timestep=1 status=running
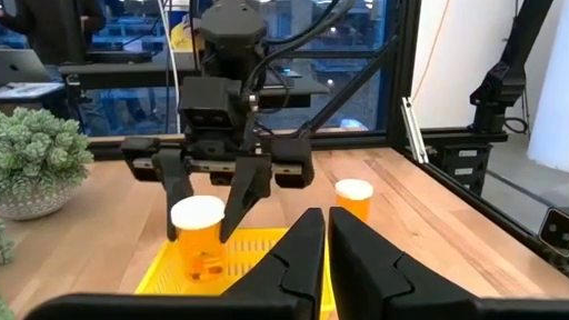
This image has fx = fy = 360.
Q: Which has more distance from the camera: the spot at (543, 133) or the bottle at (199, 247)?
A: The spot at (543, 133).
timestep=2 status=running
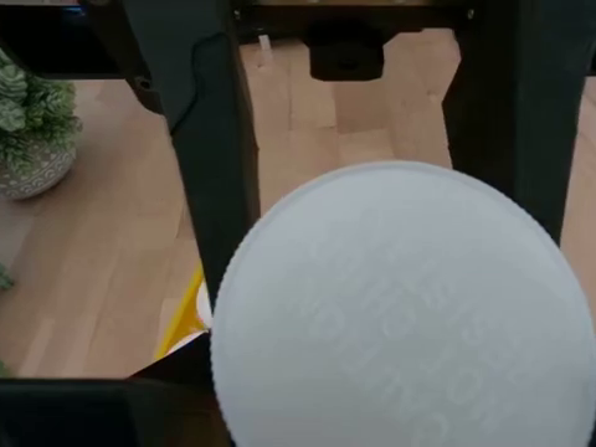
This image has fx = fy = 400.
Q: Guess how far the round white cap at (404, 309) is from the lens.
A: 2.0 in.
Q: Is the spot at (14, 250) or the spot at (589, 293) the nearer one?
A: The spot at (589, 293).
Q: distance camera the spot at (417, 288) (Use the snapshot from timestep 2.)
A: 2.0 in.
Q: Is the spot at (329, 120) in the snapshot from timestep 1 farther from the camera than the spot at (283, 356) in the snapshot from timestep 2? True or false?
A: True.
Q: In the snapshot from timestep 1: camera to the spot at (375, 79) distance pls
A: 31.1 in.
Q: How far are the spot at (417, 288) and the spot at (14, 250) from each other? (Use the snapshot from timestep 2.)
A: 15.6 in.
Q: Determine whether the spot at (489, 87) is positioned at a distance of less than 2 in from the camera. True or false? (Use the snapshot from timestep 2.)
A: False.
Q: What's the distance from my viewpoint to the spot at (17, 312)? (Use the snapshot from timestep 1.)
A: 13.0 in.
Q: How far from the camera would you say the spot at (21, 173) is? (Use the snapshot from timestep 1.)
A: 17.5 in.
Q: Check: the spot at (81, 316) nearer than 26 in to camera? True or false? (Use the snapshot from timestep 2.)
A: True.
